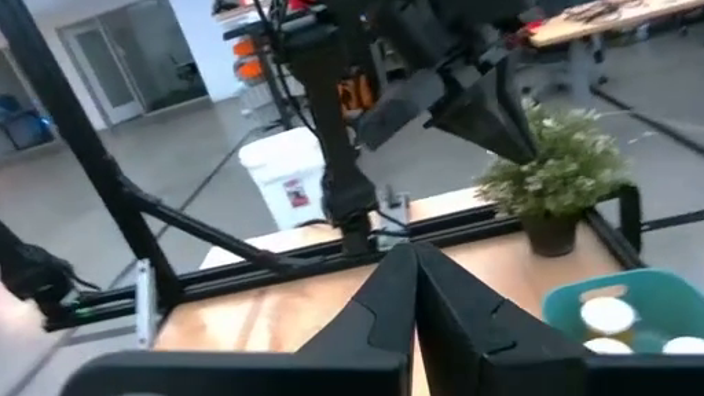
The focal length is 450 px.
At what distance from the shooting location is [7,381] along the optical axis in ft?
7.42

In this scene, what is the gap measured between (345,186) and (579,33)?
1999mm

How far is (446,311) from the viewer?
0.241 ft

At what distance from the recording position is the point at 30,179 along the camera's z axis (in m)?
5.14

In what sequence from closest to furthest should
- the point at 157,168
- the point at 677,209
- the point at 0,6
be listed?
1. the point at 0,6
2. the point at 677,209
3. the point at 157,168

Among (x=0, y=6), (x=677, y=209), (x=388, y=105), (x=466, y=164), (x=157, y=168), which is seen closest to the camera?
(x=388, y=105)

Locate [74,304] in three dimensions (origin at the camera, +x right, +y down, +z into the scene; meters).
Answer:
(-0.540, 0.207, 0.884)

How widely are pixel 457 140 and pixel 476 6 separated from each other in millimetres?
3165

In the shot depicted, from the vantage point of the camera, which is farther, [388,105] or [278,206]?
[278,206]

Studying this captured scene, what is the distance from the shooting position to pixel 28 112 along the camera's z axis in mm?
4997

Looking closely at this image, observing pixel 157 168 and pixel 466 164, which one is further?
pixel 157 168

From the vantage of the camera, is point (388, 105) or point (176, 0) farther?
point (176, 0)

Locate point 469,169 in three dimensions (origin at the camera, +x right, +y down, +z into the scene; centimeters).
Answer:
(76.5, -18.4, 285.2)

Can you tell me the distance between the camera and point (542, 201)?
0.54 meters

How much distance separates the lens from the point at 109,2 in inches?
191.46

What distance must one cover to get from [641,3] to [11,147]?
19.962 ft

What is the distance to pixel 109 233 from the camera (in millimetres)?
3329

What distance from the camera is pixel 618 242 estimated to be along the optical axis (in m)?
0.59

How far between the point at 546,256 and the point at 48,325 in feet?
2.99

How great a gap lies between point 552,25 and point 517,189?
2.26 metres

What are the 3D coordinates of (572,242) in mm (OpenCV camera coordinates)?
(316, 64, 623)

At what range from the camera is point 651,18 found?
6.761 feet

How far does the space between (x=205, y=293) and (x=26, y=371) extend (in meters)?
2.11
